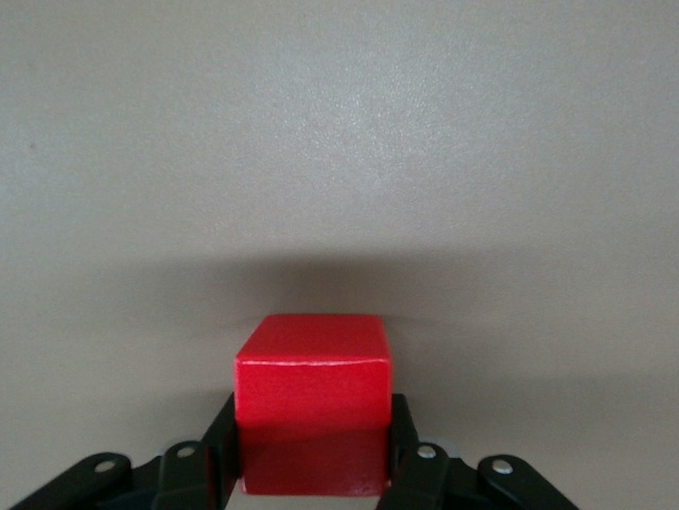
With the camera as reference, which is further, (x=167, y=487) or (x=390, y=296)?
(x=390, y=296)

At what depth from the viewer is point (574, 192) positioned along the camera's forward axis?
0.159 m

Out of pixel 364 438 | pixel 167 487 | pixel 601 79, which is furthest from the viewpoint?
pixel 601 79

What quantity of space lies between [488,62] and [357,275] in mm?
94

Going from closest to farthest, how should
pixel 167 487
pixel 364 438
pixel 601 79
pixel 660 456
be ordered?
pixel 167 487, pixel 364 438, pixel 601 79, pixel 660 456

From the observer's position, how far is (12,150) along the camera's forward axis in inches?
6.30

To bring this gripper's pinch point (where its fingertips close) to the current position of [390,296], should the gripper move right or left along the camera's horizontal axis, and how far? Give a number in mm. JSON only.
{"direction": "right", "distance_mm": 30}

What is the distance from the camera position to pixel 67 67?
0.155 meters

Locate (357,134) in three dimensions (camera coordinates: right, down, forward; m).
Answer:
(0.005, -0.048, 0.157)

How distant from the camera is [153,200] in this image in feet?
0.531

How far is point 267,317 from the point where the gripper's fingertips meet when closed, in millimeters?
44

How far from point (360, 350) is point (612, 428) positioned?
123 millimetres

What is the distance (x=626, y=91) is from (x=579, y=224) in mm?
51

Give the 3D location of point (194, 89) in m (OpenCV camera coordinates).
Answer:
(-0.056, -0.065, 0.156)

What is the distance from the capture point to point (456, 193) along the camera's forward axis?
0.523 ft

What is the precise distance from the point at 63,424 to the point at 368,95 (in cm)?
18.8

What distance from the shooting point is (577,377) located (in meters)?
0.169

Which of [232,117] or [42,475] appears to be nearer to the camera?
[232,117]

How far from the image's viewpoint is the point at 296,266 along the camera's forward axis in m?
0.165

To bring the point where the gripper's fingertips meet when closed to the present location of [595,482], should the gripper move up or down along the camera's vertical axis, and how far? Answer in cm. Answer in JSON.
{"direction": "down", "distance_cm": 3.4}

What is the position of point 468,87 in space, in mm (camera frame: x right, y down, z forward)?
(47, -65, 154)

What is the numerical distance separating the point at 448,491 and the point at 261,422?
0.193ft

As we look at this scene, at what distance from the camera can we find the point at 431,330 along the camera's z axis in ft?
0.550

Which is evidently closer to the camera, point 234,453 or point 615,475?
point 234,453

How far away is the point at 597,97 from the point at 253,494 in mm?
187

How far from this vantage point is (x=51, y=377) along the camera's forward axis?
0.174 meters

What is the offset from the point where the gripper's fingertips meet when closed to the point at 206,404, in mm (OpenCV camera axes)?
(-48, -1, 10)
